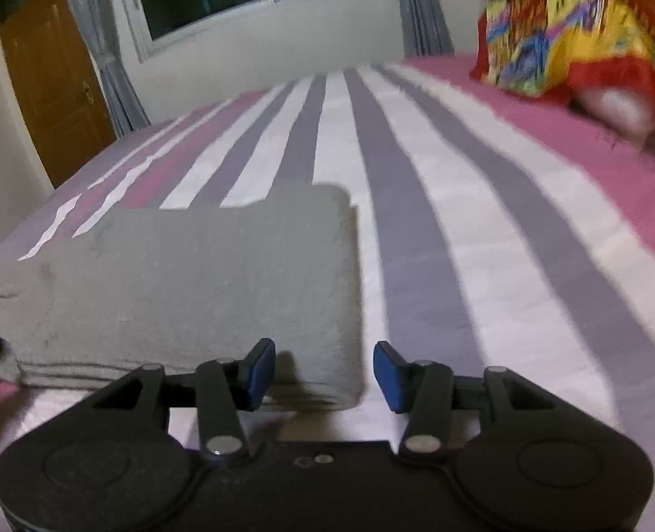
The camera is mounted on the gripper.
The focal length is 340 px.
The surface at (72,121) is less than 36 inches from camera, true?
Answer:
No.
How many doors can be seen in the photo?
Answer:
There is one door in the photo.
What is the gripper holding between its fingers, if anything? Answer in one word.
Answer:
Nothing
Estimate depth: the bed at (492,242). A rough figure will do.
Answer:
About 8 inches.
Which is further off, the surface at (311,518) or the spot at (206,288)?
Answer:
The spot at (206,288).
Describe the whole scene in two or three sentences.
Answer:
A black gripper with blue-tipped fingers is in front of a bed covered with a striped sheet in white, purple-grey and pink. A folded grey cloth lies on the bed at the left, and a colourful patterned item in yellow and red sits at the upper right. Behind the bed are a pale wall, a window with grey curtains and a brown wooden door.
